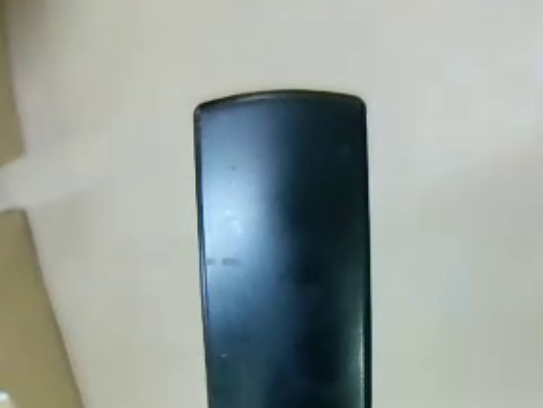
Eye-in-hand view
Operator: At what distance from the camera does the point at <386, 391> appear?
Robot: 38.3cm
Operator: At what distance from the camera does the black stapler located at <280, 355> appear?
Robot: 11.4cm
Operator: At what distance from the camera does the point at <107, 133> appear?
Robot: 47.0cm
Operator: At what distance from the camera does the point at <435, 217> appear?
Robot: 36.3cm
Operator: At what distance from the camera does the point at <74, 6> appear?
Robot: 47.8cm
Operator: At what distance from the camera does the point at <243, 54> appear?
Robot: 41.4cm
